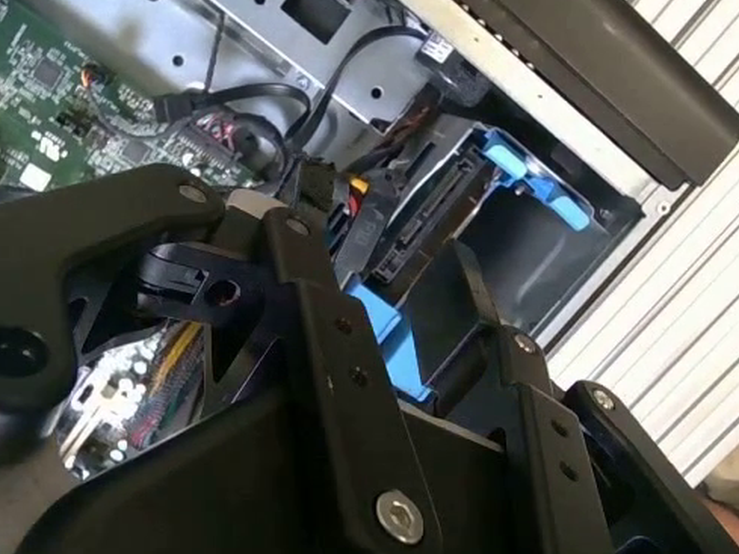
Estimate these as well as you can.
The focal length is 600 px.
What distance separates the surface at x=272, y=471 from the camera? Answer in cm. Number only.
7.1
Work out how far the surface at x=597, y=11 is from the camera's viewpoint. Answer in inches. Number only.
7.4
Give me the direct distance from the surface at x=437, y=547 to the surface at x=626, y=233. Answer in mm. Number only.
179
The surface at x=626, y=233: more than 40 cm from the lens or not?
no
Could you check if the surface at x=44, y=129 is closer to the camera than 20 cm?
no
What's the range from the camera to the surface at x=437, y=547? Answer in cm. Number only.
6.5
